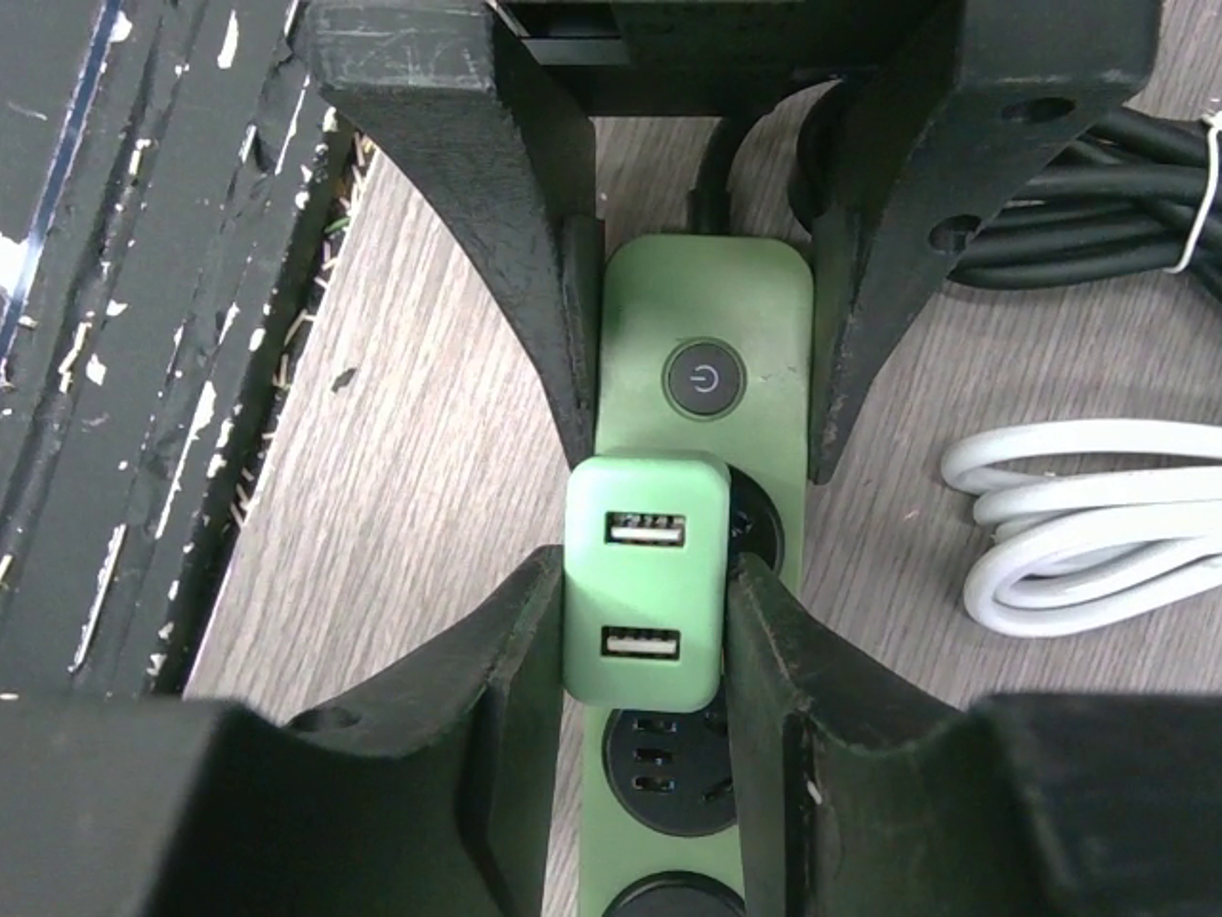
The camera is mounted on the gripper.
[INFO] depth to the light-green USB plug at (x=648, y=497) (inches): 5.1
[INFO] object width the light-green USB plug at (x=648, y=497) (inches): 1.0
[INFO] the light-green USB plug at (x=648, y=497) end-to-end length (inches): 1.6
